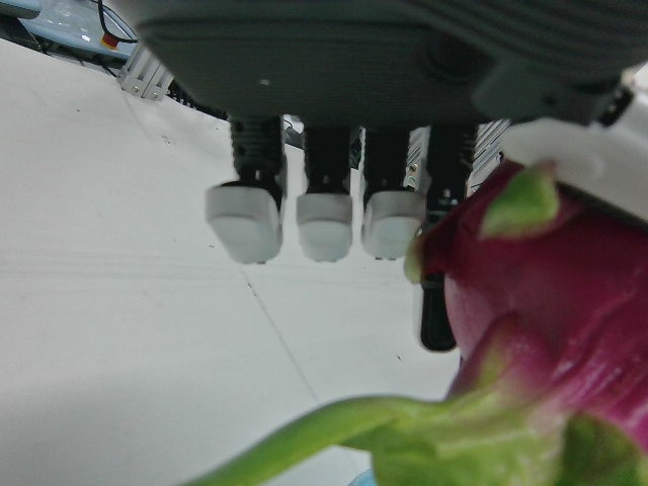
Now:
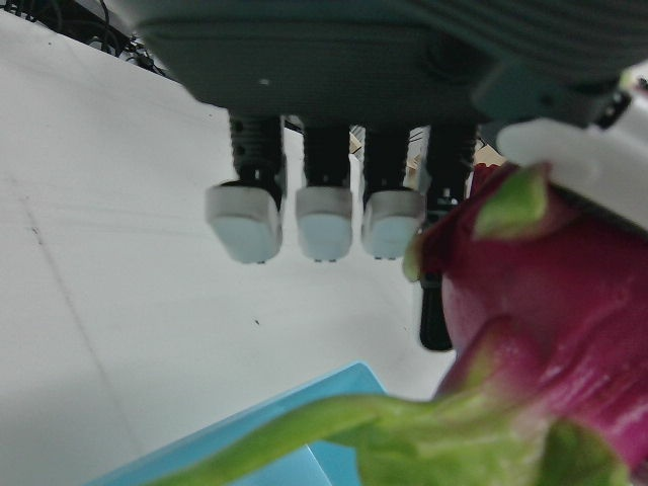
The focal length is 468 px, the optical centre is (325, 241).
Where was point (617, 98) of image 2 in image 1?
on the gripper
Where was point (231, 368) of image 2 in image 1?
hidden
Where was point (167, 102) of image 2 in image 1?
hidden
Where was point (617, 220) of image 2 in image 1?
on the gripper
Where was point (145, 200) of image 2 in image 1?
[322, 267]
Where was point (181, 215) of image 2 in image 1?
[346, 277]
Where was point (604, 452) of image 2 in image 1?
moved
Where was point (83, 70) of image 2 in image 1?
hidden
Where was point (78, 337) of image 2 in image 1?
[311, 376]
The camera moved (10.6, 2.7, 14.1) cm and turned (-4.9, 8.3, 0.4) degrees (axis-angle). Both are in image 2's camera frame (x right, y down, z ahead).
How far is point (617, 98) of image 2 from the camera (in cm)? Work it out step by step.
In image 1: it moves with the camera, so can't triangulate
Depth: about 7.6 cm
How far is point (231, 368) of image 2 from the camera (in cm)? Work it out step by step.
In image 1: hidden, so can't triangulate
Depth: about 45.4 cm
